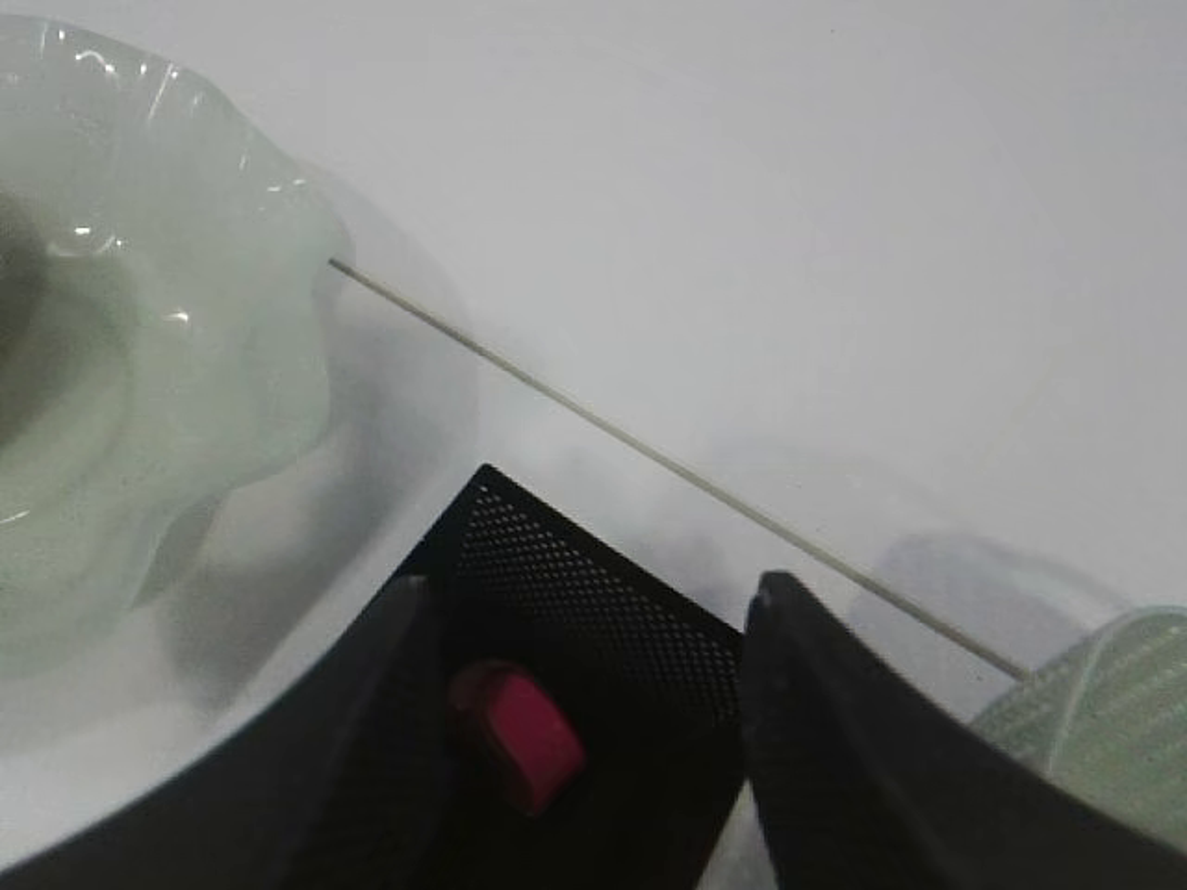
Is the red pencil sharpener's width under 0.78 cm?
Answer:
nope
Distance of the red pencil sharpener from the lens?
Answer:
21.6 cm
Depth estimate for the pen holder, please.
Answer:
18.7 cm
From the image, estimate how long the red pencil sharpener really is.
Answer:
3.6 cm
